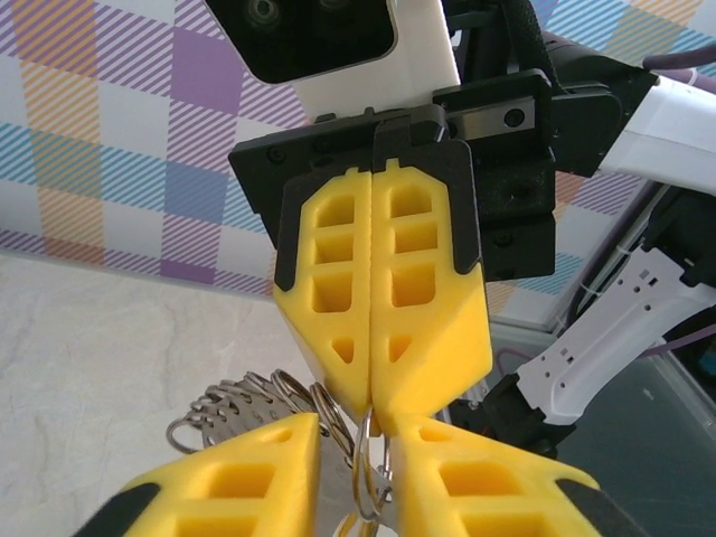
Input: Compute the depth of the point at column 403, row 440 in camera coordinates. A rough figure will do.
Output: The depth is 8 cm.
Input: What's the as-the-crow-flies distance from the point at column 153, row 450 to the point at column 403, row 440? A rough figure will do.
Output: Close to 47 cm.
Input: Which object lies further away from the lens, the point at column 464, row 511 or the point at column 219, row 232?
Output: I think the point at column 219, row 232.
Input: Depth to the point at column 478, row 455, please. A rough figure will do.
Output: The camera is 7 cm from the point at column 478, row 455.
Input: Camera-to-point at column 153, row 450 range? A rough figure will do.
Output: It's roughly 46 cm from the lens.
